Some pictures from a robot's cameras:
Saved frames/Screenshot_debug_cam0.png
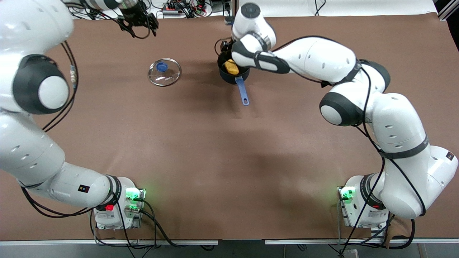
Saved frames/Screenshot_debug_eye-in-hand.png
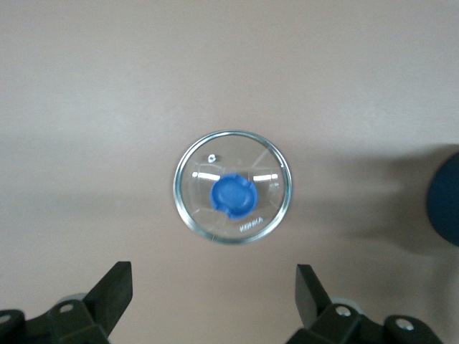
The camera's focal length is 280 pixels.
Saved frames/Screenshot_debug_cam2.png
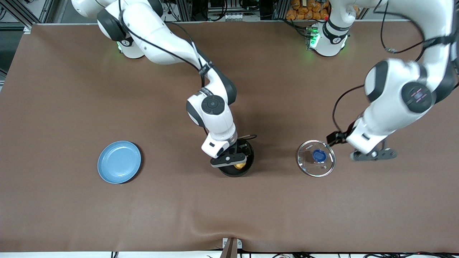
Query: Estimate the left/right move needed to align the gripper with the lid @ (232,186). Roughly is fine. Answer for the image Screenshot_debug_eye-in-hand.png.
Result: right: 1 centimetre
